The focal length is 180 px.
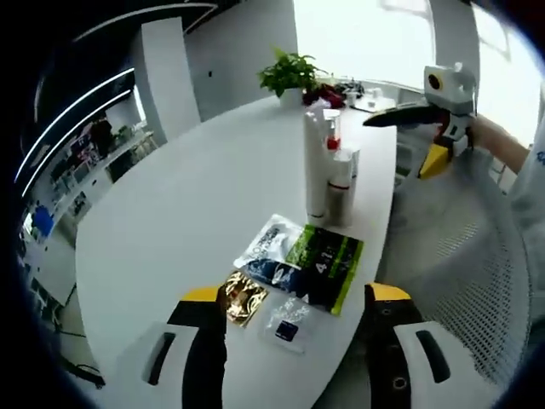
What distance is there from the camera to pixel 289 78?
763 mm

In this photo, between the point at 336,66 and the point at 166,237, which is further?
the point at 336,66

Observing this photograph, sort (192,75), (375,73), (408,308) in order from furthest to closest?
(192,75)
(375,73)
(408,308)

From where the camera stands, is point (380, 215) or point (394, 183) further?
point (394, 183)

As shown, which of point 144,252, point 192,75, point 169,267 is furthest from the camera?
point 192,75

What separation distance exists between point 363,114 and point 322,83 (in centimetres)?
33.5

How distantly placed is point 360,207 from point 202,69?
11.309 ft

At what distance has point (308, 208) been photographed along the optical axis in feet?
0.85

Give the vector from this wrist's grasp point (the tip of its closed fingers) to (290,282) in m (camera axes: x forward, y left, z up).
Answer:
(0.099, -0.004, -0.044)

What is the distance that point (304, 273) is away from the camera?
0.23m

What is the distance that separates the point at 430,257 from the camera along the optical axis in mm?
257

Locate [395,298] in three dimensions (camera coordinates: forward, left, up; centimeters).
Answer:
(8.1, -6.0, -5.0)

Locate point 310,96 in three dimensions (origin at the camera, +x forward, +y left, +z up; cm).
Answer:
(92.0, -12.1, 67.7)

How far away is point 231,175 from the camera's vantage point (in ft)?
1.45

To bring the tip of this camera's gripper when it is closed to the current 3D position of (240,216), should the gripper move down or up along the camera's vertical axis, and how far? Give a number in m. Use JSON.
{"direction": "up", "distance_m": 0.038}

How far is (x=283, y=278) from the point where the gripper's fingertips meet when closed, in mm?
113

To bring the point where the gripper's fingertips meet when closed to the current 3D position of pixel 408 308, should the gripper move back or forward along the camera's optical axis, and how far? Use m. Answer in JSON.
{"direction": "back", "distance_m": 0.053}

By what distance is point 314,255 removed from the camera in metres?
0.25

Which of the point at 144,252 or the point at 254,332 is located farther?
the point at 144,252

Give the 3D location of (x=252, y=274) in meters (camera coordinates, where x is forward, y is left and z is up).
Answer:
(0.238, 0.052, -0.090)

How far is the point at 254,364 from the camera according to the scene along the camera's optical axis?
0.15 m

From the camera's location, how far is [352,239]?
26.0cm

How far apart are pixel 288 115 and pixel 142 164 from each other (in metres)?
0.82

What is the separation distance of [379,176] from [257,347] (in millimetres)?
399

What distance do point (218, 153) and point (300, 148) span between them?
11.04 inches

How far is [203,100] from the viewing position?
2.56 meters

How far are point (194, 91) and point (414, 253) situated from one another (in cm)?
370.9
